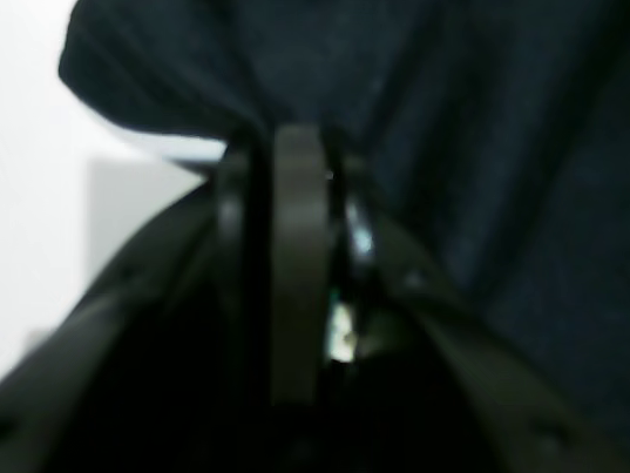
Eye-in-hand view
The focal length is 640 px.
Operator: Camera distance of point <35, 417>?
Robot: 0.062 m
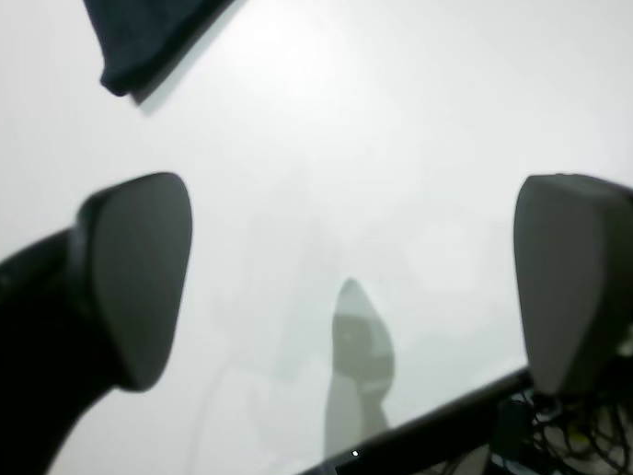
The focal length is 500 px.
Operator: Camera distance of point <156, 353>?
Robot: 0.087 m
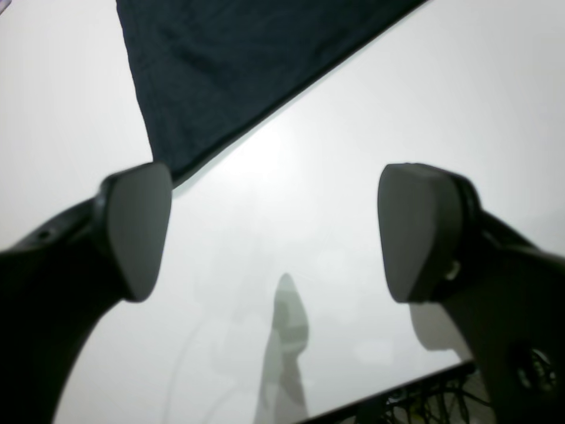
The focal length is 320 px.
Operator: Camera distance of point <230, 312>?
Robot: 0.184 m
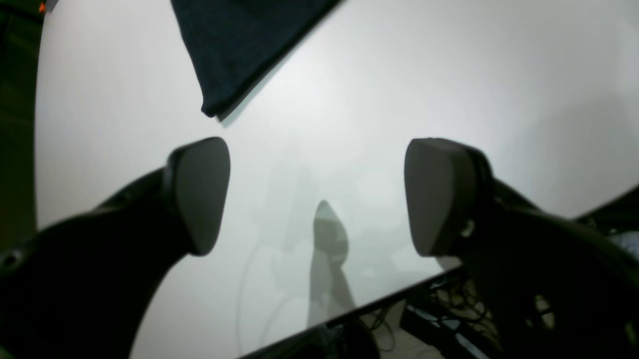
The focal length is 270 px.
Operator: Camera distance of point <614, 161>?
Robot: 0.102 m
